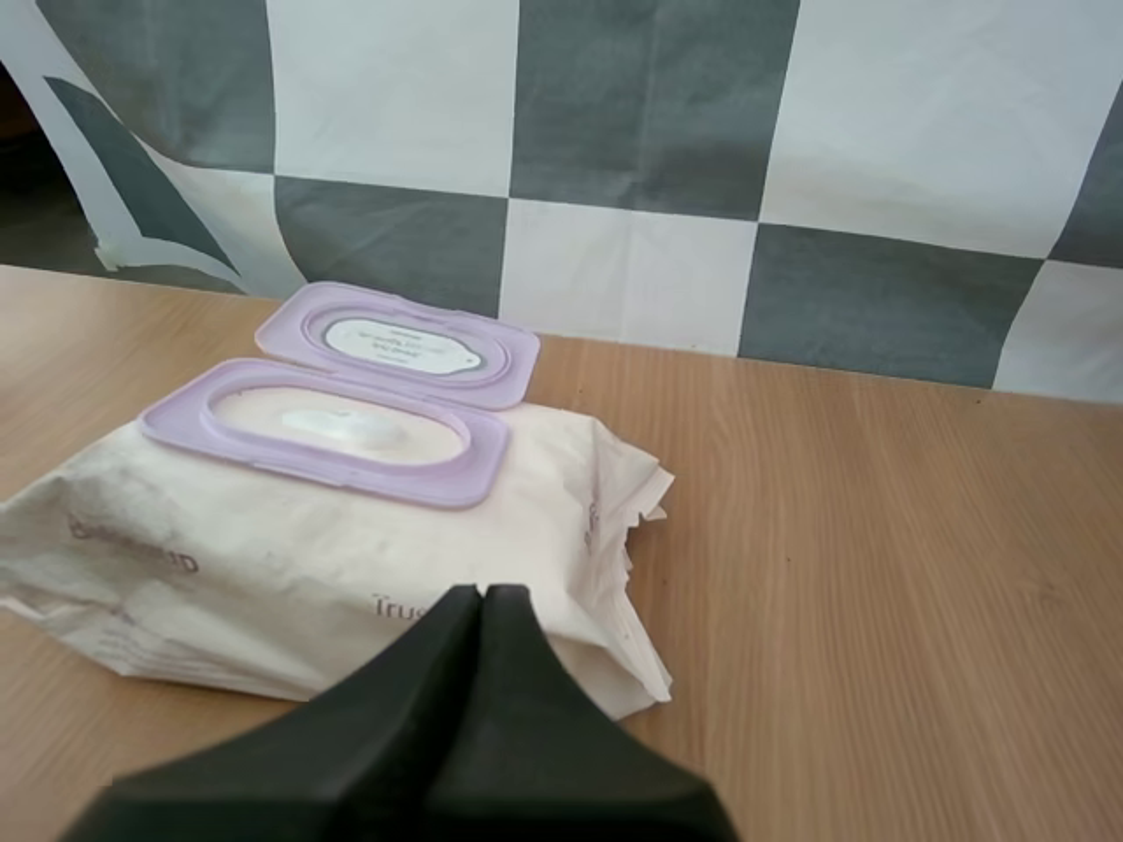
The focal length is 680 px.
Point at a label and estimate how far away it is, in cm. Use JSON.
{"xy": [372, 341], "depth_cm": 29.0}
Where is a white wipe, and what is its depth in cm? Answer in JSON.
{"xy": [178, 565], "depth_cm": 20.1}
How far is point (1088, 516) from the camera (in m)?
0.322
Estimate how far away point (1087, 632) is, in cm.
26.6
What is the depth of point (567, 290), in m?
0.442
